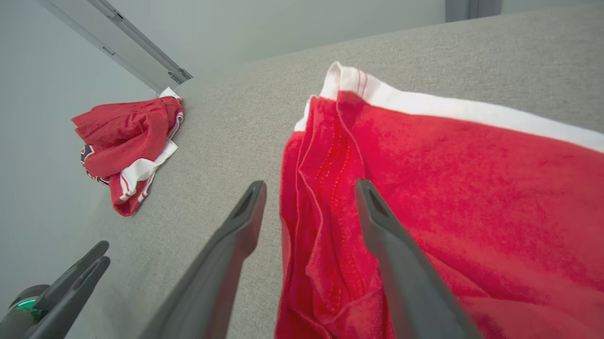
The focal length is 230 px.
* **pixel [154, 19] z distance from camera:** 71.7 cm
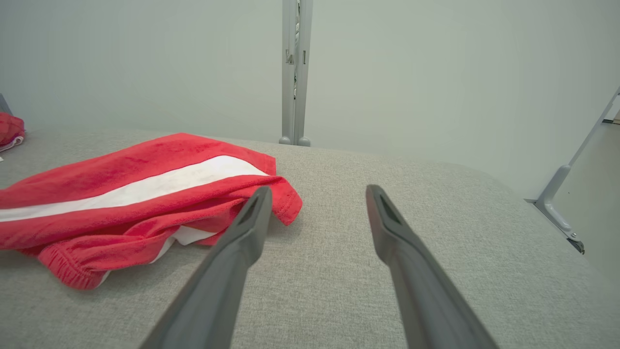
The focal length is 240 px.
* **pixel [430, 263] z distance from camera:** 7.0 cm
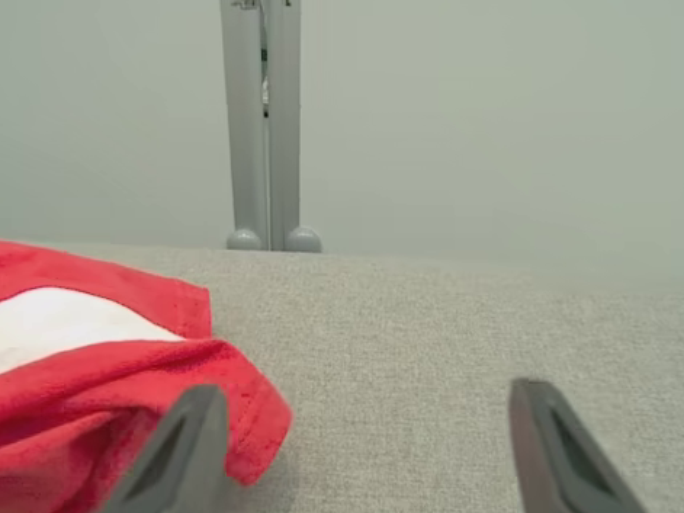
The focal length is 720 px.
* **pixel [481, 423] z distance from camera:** 29.3 cm
